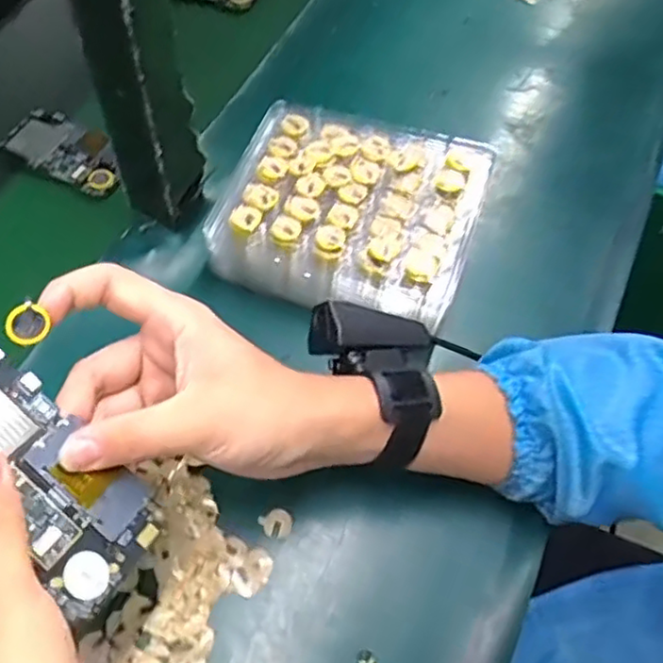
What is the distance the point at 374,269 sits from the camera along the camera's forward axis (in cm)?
43.8

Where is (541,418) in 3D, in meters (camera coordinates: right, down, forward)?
(0.111, 0.047, 0.363)

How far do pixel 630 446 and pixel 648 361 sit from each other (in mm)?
57

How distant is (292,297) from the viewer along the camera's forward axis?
1.531 feet

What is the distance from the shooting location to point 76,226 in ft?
1.775

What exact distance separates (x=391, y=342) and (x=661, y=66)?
1.693 feet

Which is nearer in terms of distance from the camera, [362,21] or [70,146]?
[70,146]

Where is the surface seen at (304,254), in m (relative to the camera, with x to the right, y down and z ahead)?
(-0.020, -0.052, 0.441)

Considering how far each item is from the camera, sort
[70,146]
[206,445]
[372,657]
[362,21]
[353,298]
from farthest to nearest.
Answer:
1. [362,21]
2. [70,146]
3. [353,298]
4. [372,657]
5. [206,445]

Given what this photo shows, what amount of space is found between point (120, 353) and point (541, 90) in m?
0.482

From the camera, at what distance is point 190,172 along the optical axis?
464 mm

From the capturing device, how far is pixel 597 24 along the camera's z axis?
0.712m

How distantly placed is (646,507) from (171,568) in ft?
0.912

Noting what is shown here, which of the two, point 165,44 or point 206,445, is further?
point 165,44

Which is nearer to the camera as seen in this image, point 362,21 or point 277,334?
point 277,334

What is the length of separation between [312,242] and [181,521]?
199 mm

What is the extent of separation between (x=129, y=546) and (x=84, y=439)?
5.4cm

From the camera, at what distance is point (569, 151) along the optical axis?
59.5cm

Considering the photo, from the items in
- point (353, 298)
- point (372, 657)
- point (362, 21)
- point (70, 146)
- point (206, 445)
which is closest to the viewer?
point (206, 445)

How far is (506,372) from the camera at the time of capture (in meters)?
0.384

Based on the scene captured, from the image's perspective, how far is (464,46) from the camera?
29.01 inches

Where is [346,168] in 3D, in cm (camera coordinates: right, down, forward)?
(0.9, -11.7, 47.4)

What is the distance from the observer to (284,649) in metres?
0.364
